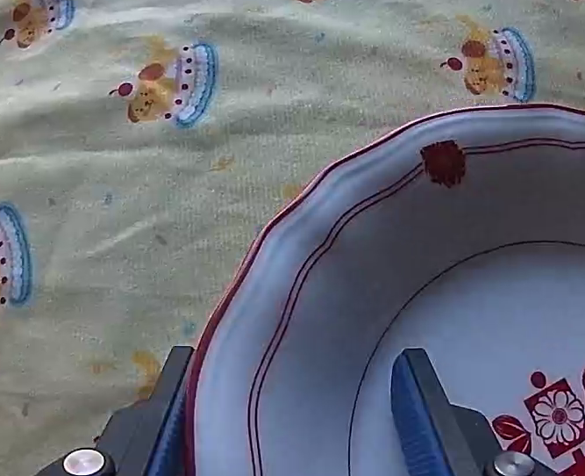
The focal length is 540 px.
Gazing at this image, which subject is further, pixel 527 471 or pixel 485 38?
pixel 485 38

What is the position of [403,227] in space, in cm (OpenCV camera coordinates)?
(2.7, -0.3, 13.2)

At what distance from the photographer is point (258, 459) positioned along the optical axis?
100 mm

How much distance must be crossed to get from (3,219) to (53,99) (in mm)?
49

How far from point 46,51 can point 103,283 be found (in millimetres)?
105

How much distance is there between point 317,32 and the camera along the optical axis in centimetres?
18.7

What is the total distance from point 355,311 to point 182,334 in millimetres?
51

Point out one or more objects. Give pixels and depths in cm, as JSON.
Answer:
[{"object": "white plate", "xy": [509, 276], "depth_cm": 13.9}]

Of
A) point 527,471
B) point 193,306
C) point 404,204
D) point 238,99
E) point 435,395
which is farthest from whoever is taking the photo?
point 238,99

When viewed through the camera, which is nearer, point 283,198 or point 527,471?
point 527,471

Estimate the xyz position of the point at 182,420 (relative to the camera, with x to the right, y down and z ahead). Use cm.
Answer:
(-2.1, 3.6, 10.0)

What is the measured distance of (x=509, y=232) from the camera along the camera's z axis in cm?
14.1

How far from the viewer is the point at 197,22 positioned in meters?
0.191

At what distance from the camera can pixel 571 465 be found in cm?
11.9

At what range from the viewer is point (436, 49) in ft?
0.604

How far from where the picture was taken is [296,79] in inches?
7.10

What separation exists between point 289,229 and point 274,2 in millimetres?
116

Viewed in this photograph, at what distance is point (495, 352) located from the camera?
0.432 feet
